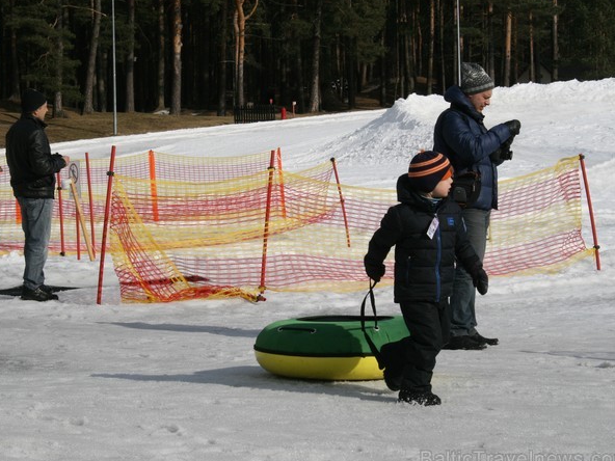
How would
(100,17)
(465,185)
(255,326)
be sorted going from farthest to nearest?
1. (100,17)
2. (255,326)
3. (465,185)

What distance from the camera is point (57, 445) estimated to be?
4838mm

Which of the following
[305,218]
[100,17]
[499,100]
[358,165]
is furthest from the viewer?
[100,17]

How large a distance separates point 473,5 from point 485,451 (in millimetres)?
64491

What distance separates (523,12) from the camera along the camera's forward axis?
62.6 metres

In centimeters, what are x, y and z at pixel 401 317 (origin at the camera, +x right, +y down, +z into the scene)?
(61, 56, 709)

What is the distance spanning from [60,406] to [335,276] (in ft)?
22.8

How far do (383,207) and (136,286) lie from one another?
21.7 feet

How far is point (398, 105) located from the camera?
31.9 metres

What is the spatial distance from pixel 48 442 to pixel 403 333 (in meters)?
2.67

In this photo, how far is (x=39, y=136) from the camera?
11.1 meters

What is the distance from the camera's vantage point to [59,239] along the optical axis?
17033 mm

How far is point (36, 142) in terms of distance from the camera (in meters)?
11.0

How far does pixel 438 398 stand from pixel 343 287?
5.73 meters

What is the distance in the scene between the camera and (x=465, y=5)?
6773cm

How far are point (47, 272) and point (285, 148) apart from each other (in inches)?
785

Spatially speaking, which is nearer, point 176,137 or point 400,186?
point 400,186

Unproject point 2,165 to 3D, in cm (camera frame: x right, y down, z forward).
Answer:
(-878, -187, 3116)

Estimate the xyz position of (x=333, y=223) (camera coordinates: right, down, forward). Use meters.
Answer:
(0.41, -0.10, 16.63)

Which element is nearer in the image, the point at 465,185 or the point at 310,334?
the point at 310,334

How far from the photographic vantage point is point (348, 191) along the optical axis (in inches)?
815

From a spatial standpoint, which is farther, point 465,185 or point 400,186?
point 465,185

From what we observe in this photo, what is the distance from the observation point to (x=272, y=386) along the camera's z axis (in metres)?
6.61
